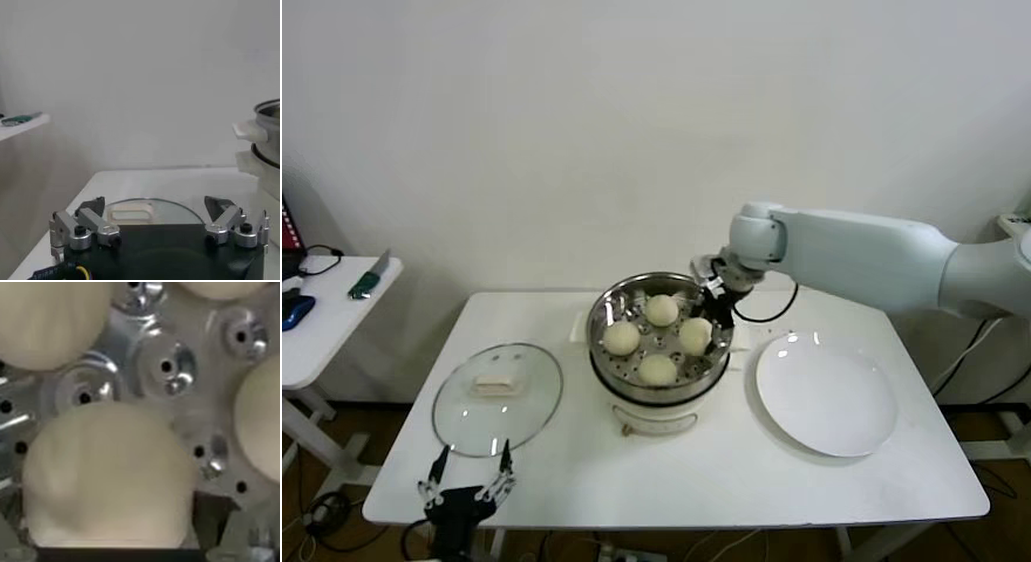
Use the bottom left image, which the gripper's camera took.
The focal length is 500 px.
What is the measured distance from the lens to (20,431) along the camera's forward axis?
0.259 metres

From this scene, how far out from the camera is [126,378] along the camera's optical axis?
0.911ft

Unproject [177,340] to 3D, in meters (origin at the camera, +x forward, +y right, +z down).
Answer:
(0.287, 0.021, -0.047)

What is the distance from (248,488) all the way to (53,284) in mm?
161

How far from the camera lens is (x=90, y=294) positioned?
9.13 inches

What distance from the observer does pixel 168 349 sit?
28.5 cm

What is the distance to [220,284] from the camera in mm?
271

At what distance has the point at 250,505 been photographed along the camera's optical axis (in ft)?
0.967

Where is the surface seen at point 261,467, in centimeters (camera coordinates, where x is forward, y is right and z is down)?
(28.1, 6.4, 2.4)

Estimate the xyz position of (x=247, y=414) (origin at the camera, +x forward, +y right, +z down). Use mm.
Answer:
(277, 57, -5)

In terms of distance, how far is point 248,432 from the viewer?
27.7cm

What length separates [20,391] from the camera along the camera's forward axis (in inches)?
10.18

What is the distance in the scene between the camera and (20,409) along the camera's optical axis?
25.9 centimetres
